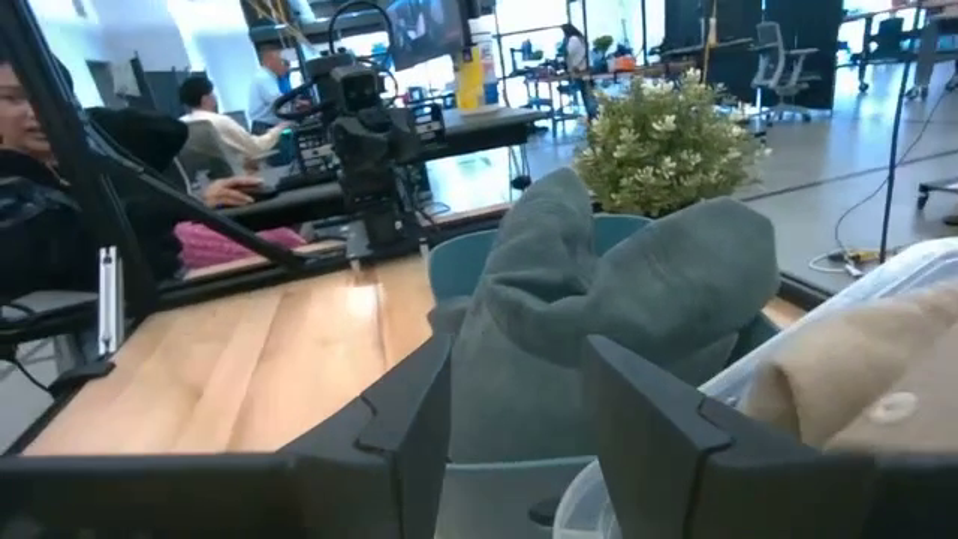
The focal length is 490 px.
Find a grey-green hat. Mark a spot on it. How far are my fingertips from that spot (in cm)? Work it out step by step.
Where the fingertips would meet: at (524, 354), depth: about 10.9 cm
Grey-green hat: at (600, 285), depth: about 23.9 cm
Forward = object depth - fingertip depth = 23.9 - 10.9 = 13.0 cm
Right of the fingertips: about 5.0 cm
Down from the fingertips: about -1.2 cm
Total distance = sqrt(forward^2 + right^2 + down^2) = sqrt(13.0^2 + 5.0^2 + (-1.2)^2) = 14.0 cm
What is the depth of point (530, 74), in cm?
435.9
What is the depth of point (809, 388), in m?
0.110
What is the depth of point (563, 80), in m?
4.243
